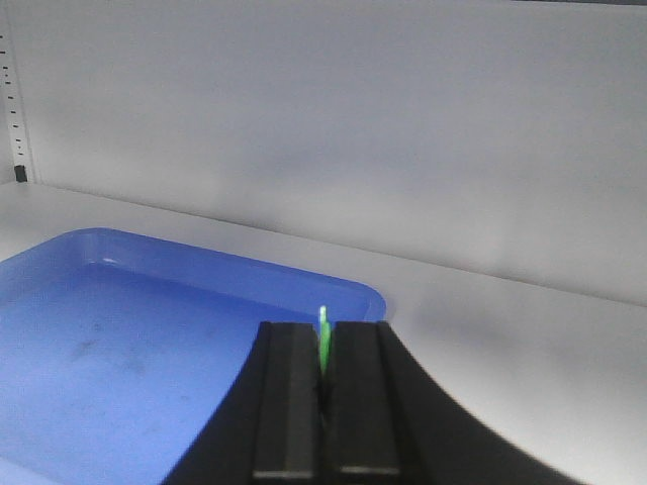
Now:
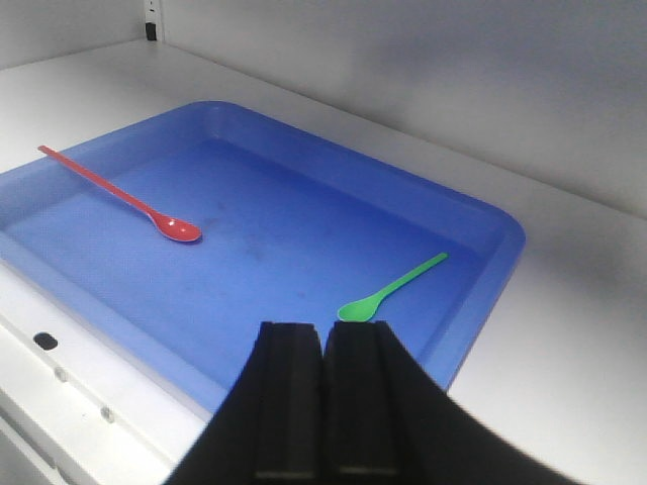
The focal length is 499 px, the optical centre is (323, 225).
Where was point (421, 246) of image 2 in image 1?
hidden
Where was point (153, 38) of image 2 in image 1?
[23, 180]
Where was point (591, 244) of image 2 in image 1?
[448, 301]
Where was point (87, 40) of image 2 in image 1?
out of view
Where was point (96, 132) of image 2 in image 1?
out of view
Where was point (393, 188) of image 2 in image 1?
[268, 282]
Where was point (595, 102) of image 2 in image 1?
[426, 184]
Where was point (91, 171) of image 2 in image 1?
out of view
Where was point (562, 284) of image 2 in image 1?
[426, 340]
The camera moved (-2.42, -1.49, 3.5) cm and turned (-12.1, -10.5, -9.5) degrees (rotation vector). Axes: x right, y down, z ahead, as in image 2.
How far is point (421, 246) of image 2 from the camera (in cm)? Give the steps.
Same point in image 1: hidden, so can't triangulate
Estimated depth ~ 37.3 cm
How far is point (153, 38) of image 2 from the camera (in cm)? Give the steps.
Same point in image 1: (23, 180)
Lens distortion: small
With the camera's turn undone = (23, 180) rotated by (12.1, 10.5, 9.5) degrees = (144, 38)
Shift in x = 144 - 153 = -9 px, too small to triangulate
Estimated depth ~ 70.2 cm
